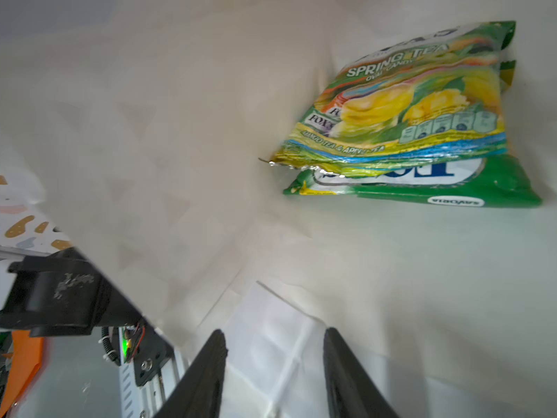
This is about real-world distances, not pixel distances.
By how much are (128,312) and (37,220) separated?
38.9 centimetres

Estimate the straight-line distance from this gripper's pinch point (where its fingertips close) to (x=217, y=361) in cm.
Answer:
2.4

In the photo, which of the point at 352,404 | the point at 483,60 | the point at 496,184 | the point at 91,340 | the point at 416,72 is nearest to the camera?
the point at 352,404

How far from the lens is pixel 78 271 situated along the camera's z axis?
0.267m

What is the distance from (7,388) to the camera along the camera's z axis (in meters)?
0.554

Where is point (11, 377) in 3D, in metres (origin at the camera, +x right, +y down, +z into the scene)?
(-0.665, 0.390, 0.569)

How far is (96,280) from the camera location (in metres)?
0.280

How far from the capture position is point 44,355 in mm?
517

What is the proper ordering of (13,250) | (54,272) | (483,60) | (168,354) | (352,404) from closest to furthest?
1. (352,404)
2. (483,60)
3. (54,272)
4. (168,354)
5. (13,250)

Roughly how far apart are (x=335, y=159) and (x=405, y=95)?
6.4cm

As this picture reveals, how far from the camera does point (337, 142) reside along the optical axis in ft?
0.615

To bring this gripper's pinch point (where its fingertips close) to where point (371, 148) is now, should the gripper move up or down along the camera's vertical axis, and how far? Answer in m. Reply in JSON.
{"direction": "up", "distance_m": 0.091}

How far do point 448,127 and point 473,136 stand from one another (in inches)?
0.53

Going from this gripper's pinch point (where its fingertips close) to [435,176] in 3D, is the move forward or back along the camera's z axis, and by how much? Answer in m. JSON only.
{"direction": "forward", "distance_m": 0.050}

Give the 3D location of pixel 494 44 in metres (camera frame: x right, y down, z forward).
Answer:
(0.143, -0.102, 0.157)

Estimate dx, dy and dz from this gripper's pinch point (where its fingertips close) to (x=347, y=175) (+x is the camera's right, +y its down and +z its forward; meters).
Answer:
(0.055, -0.074, 0.084)

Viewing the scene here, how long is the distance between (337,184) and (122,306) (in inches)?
12.49

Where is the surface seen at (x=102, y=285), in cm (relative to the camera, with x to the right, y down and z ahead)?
(-21.8, 8.8, 28.6)

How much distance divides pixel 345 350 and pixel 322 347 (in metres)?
0.138

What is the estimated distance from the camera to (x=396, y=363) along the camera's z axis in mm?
171

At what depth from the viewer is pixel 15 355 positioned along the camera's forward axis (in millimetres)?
599

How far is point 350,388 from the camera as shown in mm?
65

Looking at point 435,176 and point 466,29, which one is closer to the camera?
point 435,176

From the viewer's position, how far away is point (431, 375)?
0.159 metres

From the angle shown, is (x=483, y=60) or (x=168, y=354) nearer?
(x=483, y=60)

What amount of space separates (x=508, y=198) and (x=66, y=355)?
0.694 meters

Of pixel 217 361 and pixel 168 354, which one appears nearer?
pixel 217 361
